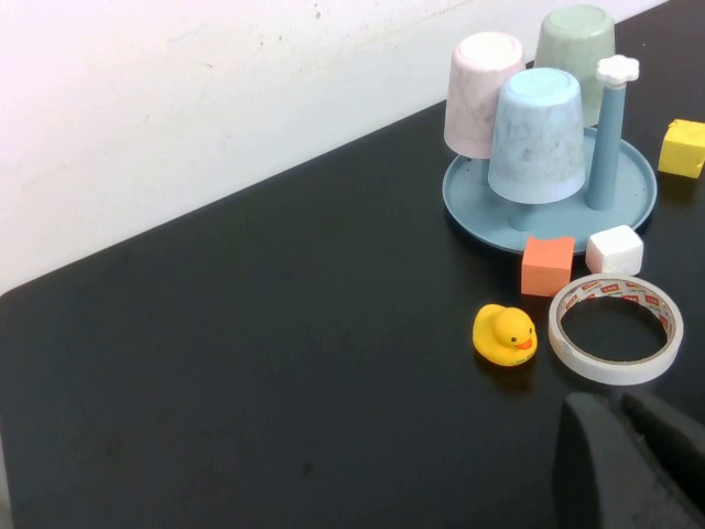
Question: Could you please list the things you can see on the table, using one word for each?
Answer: Cups, rack, duck, tape, blocks

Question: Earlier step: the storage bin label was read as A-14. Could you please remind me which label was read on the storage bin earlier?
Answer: A-14

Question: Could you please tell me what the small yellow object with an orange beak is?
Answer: A toy duck

Question: Camera-to-tape roll @ <616, 328> range (cm)? Answer in JSON.
Answer: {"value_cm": 51.9}

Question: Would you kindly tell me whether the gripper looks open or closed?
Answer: It looks closed

